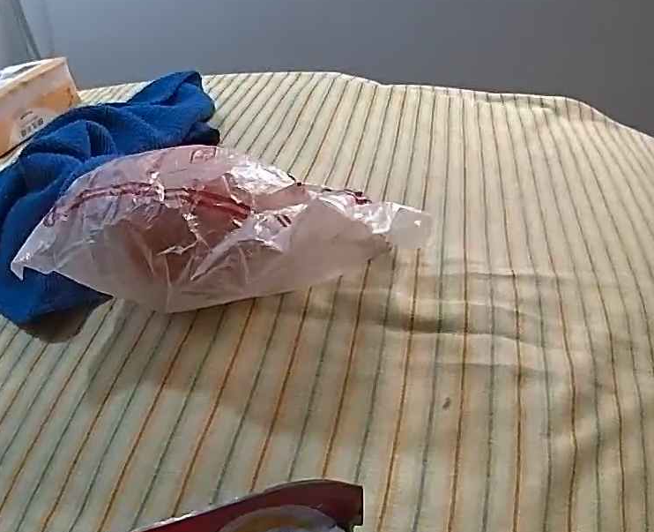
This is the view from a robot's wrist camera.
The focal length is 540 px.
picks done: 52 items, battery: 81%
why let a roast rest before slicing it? Resting helps the meat hold on to its juices when it's cut.
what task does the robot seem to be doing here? Probably picking up a plastic bag
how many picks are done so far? 52 items have been picked so far.
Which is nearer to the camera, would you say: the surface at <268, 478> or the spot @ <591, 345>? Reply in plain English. The surface at <268, 478> is nearer the lens.
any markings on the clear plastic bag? Yes, it has red printing on it.
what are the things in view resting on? They're on a surface covered with a striped cloth.
